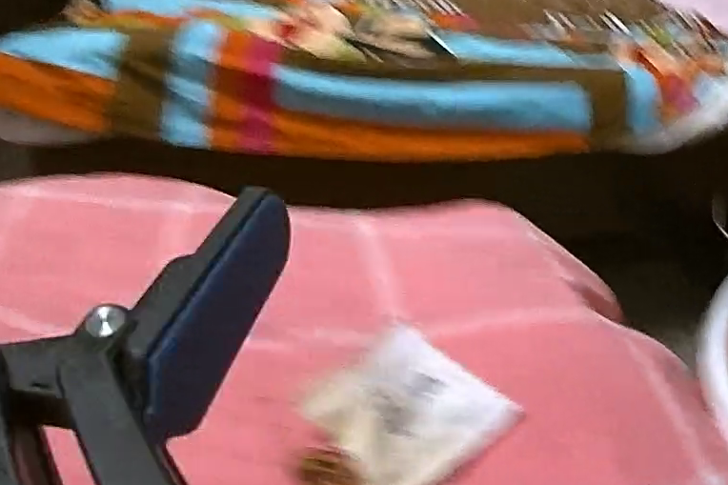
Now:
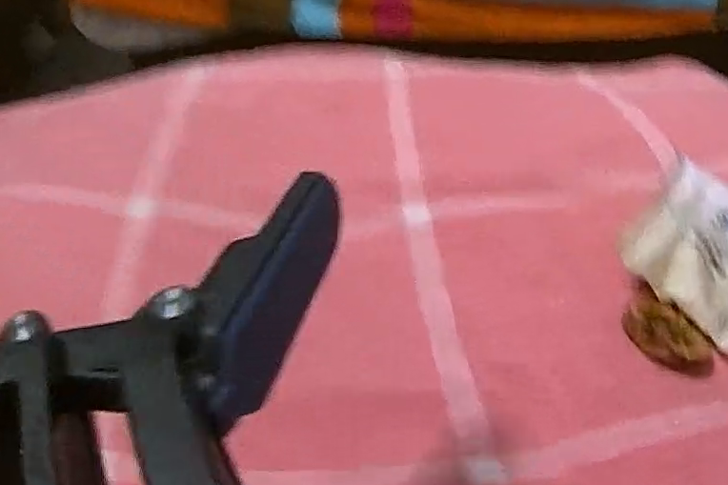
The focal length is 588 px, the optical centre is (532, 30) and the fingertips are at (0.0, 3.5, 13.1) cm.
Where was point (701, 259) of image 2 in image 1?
[380, 420]
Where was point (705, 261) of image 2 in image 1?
[383, 422]
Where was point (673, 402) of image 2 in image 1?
out of view
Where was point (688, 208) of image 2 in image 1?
[385, 370]
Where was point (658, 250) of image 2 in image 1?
[339, 408]
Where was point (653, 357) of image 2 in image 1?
out of view
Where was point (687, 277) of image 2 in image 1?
[360, 435]
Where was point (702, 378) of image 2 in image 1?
out of view
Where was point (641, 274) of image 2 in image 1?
[320, 427]
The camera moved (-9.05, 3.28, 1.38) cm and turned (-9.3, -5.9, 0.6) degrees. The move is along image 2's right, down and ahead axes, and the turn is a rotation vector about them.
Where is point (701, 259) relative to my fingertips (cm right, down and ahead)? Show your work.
Same point in image 1: (380, 420)
Lens distortion: too large to triangulate
Depth: about 17.7 cm
Right of the camera: about 5.6 cm
Down from the camera: about 7.5 cm
Offset = (right, down, depth) - fingertips = (5.6, 7.5, 17.7) - (0.0, 3.5, 13.1) = (5.6, 4.0, 4.6) cm
Between the fingers? no
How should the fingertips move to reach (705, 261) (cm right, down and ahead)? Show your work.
Same point in image 1: (383, 422)
Lens distortion: too large to triangulate
Depth: about 17.7 cm
Right of the camera: about 5.7 cm
Down from the camera: about 7.6 cm
Offset = (right, down, depth) - fingertips = (5.7, 7.6, 17.7) - (0.0, 3.5, 13.1) = (5.7, 4.1, 4.6) cm
Between the fingers? no
